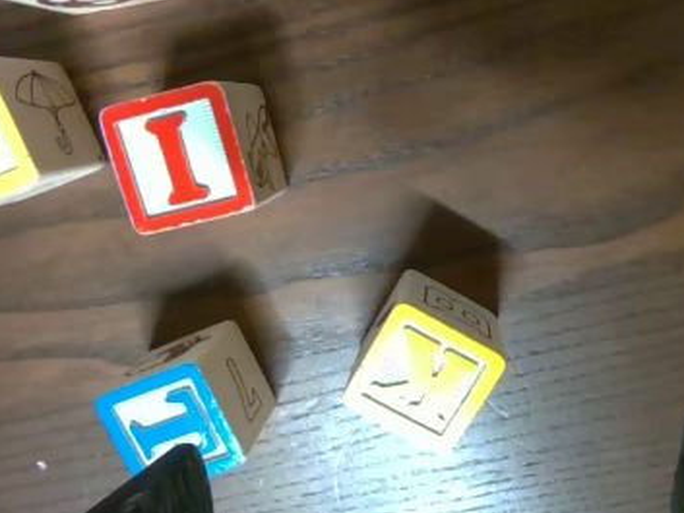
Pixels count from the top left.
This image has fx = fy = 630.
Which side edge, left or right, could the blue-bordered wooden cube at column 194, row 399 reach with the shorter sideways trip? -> left
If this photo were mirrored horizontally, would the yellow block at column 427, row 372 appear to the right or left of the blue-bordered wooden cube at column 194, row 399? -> left
